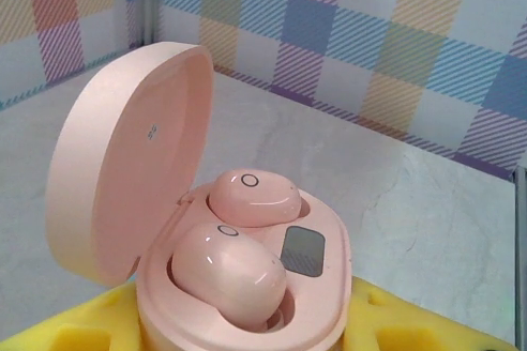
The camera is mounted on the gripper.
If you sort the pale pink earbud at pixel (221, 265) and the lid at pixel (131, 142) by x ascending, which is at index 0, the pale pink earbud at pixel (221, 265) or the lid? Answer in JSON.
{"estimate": "the lid"}
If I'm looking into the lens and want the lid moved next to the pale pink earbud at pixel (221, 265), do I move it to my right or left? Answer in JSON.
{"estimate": "left"}
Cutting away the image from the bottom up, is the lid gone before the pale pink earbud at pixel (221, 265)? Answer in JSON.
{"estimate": "no"}
